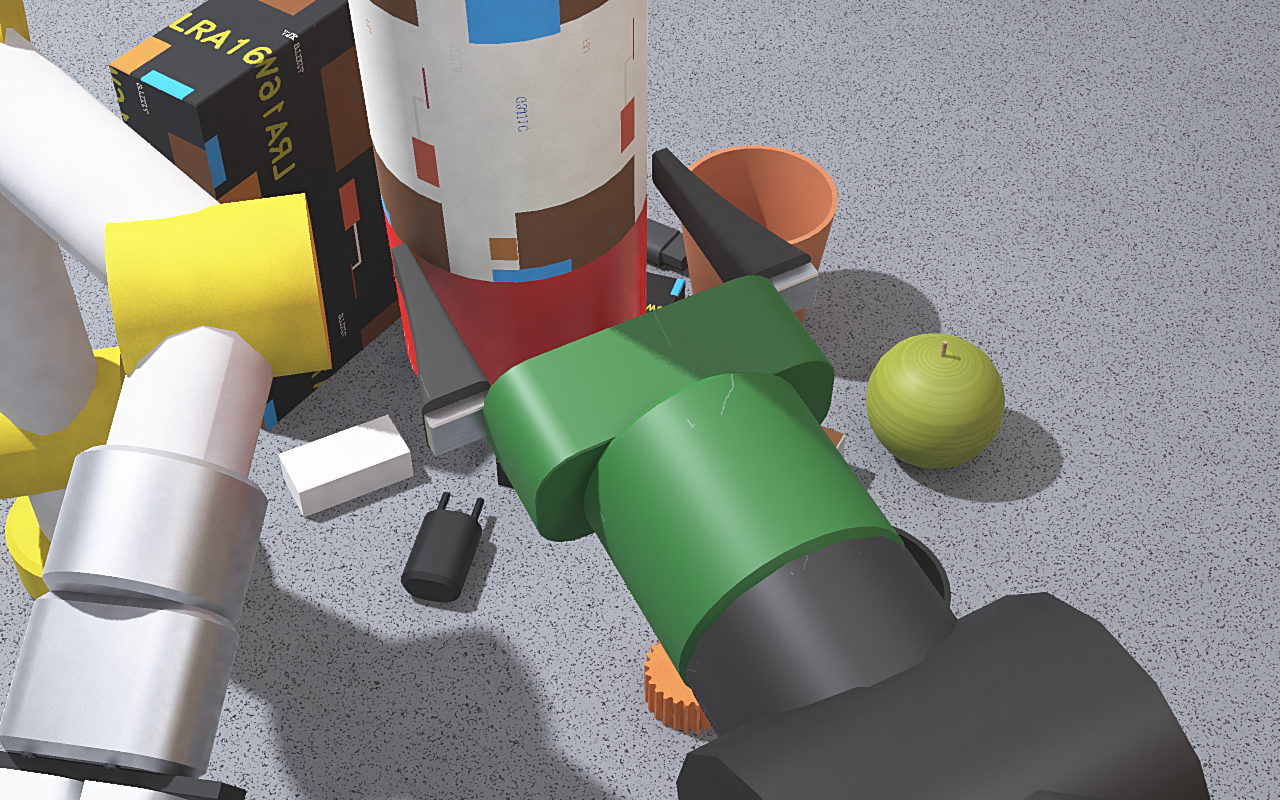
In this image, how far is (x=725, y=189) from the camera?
1040 mm

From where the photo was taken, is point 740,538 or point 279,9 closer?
point 740,538

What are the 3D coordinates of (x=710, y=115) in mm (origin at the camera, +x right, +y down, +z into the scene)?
(48, -193, 1205)

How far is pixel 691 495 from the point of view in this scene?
0.475m

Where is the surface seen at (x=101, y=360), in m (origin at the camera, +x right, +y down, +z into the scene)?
(-0.258, -0.019, 0.850)

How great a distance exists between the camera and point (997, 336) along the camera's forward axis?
1056 mm

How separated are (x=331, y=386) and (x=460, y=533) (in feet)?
0.510

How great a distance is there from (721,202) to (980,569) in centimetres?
42.0

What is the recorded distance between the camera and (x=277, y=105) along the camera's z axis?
887 mm

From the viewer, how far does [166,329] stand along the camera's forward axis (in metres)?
0.624

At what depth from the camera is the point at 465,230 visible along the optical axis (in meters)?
0.545

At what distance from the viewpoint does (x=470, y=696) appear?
34.51 inches

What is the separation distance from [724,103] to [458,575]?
17.74 inches

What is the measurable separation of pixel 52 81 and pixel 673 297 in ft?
1.331

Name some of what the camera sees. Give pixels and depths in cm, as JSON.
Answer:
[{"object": "box", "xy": [346, 465], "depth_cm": 95.4}]

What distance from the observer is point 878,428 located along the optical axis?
95.9 cm

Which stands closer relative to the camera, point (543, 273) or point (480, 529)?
point (543, 273)

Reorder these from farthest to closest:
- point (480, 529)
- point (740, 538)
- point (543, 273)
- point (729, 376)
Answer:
1. point (480, 529)
2. point (543, 273)
3. point (729, 376)
4. point (740, 538)
